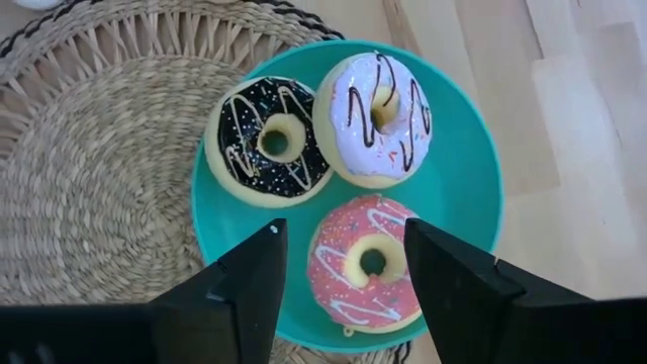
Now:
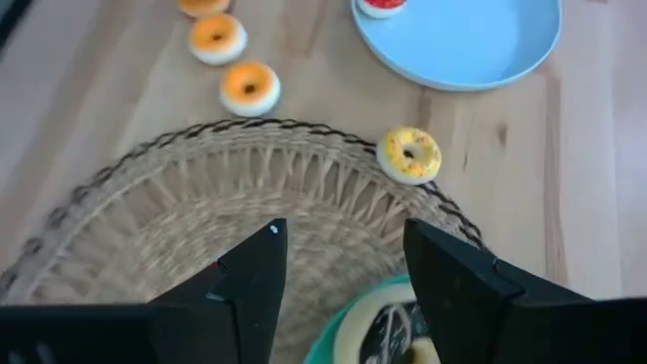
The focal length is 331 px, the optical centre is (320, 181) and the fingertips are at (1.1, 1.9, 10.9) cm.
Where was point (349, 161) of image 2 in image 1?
[171, 6]
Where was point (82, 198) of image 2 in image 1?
out of view
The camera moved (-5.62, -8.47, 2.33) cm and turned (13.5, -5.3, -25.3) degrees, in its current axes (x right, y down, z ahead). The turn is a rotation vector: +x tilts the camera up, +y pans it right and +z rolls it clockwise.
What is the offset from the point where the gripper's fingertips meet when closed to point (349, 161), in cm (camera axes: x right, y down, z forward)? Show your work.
Match in image 1: (171, 6)
Lens distortion: small
With the camera's turn undone = (171, 6) rotated by (-13.5, 5.3, 25.3) degrees = (280, 64)
Disparity in y = 64 - 161 = -97 px
Pixels from centre = 64 - 181 = -117 px
Depth = (focal length × move down - pixels from centre × move ahead) / disparity = (331 × (-8.47) - (-117) × 2.33) / (-97) = (-2803.57 - (-272.61)) / (-97) = -2530.96 / (-97) = 26.1 cm
Right of the camera = (x - centre x) × depth / focal length = (349 - 320) × 26.1 / 331 = 2.3 cm
Down from the camera = (y - centre y) × depth / focal length = (161 - 181) × 26.1 / 331 = -1.6 cm
Offset = (right, down, depth) - fingertips = (2.3, -1.6, 26.1) - (1.1, 1.9, 10.9) = (1.2, -3.5, 15.2) cm
Between the fingers? no
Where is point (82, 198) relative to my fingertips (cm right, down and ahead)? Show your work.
Match in image 1: out of view, so can't triangulate
Depth by eye ≈ 24.8 cm
Right of the camera ≈ -18.1 cm
Down from the camera ≈ 1.3 cm
Offset = (right, down, depth) - fingertips = (-18.1, 1.3, 24.8) - (1.1, 1.9, 10.9) = (-19.2, -0.6, 13.9) cm
Between the fingers? no
